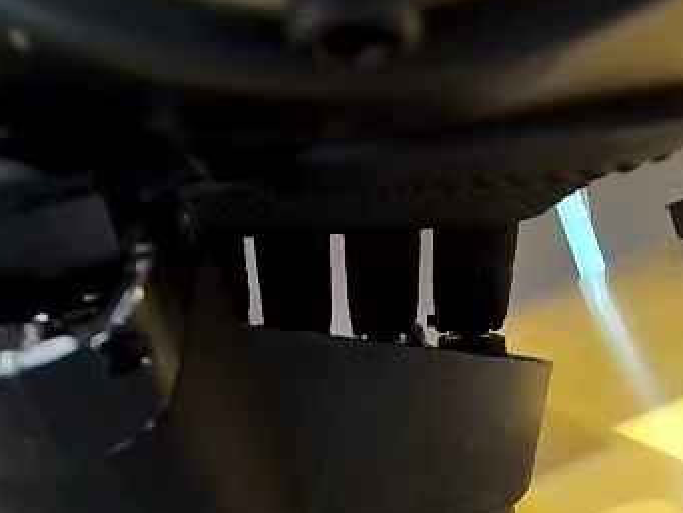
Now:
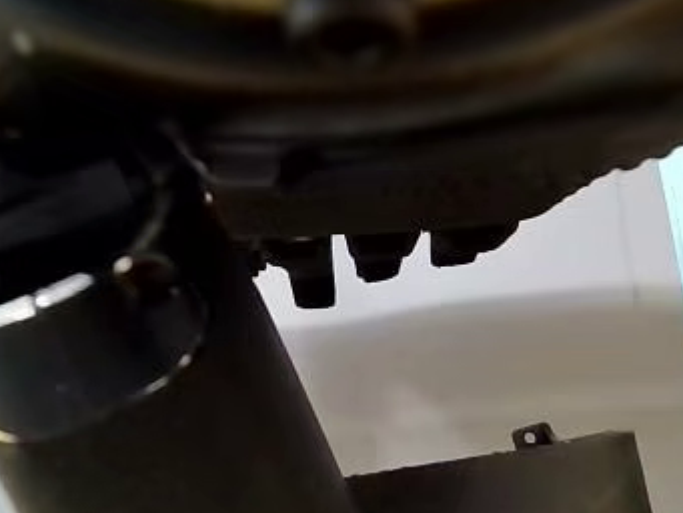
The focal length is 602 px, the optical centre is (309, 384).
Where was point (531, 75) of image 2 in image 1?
on the gripper
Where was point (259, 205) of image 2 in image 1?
on the gripper
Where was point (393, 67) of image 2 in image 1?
on the gripper
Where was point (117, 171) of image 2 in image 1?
on the gripper
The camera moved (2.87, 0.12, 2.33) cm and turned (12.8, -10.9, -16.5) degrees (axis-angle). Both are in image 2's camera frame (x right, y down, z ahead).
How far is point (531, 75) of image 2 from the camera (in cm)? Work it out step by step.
Same point in image 1: it moves with the camera, so can't triangulate
Depth by eye: about 5.2 cm
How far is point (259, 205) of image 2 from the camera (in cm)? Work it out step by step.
Same point in image 1: it moves with the camera, so can't triangulate
Depth by eye: about 6.8 cm
